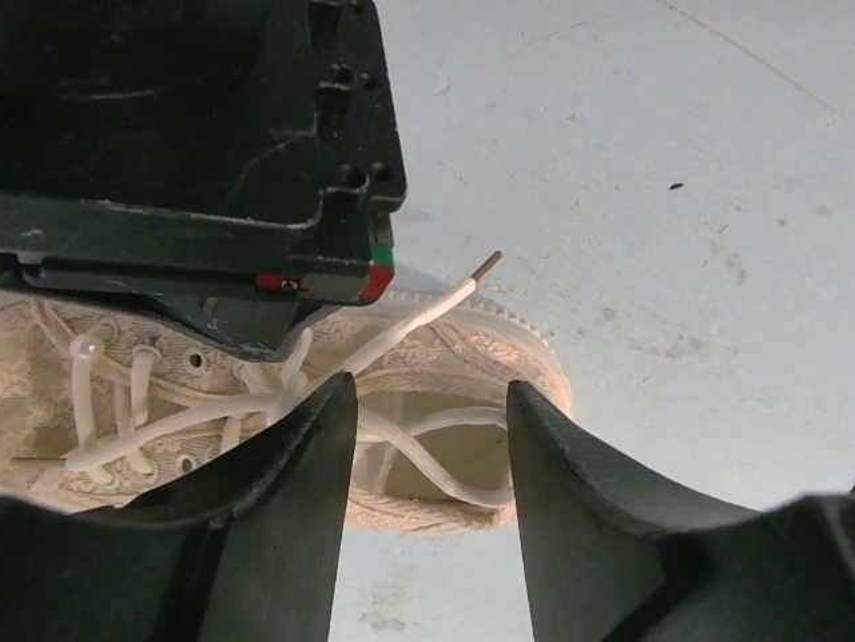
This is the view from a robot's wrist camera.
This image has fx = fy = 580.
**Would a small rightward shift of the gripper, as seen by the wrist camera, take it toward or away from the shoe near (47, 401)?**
Away from.

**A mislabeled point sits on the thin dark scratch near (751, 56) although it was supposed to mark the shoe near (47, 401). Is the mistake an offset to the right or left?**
Right.

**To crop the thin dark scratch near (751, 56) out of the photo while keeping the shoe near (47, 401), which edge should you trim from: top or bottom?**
Top.

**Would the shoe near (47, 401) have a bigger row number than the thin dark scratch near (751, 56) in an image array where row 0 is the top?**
Yes.

